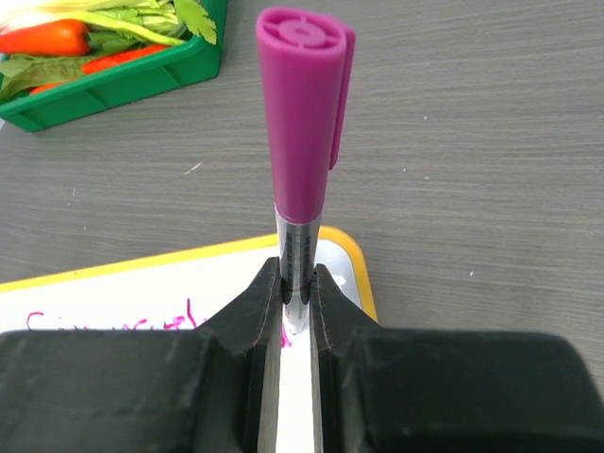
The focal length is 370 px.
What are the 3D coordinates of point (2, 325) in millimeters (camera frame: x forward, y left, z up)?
(260, 214, -70)

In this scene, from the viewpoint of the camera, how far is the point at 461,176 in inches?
12.41

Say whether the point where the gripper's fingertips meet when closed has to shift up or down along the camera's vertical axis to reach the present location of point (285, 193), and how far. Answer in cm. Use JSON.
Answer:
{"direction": "up", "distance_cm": 2.5}

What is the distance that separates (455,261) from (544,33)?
0.232m

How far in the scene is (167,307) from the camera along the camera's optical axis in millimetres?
215

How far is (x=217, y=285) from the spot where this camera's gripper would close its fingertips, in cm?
7.0

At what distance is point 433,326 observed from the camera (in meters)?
0.283

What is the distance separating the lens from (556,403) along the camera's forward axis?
31 mm

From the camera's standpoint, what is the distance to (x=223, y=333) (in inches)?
2.97

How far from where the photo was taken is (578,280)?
26.1cm

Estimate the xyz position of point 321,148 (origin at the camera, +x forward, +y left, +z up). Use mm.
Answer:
(65, -3, 14)

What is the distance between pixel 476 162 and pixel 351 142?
0.378ft

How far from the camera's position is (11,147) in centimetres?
57.0

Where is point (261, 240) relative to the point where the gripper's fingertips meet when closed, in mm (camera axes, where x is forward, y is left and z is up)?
(45, 19, 11)

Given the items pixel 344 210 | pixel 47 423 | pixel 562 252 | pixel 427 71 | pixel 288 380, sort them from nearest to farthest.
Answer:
1. pixel 47 423
2. pixel 288 380
3. pixel 562 252
4. pixel 344 210
5. pixel 427 71

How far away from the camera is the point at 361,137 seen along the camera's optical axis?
0.362m

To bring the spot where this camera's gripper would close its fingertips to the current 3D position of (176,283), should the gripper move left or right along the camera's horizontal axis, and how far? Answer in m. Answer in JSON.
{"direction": "left", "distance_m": 0.070}

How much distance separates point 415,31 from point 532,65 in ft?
0.397

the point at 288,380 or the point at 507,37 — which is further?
the point at 507,37

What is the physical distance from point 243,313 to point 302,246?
0.022 meters

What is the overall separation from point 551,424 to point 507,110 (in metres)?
0.352

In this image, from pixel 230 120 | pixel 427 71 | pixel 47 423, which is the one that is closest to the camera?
pixel 47 423

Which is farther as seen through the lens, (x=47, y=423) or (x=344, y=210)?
(x=344, y=210)

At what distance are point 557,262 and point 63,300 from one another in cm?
34.5

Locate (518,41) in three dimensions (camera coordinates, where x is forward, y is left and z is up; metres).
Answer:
(0.341, -0.201, 0.172)

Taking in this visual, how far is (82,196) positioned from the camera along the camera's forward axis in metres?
0.472
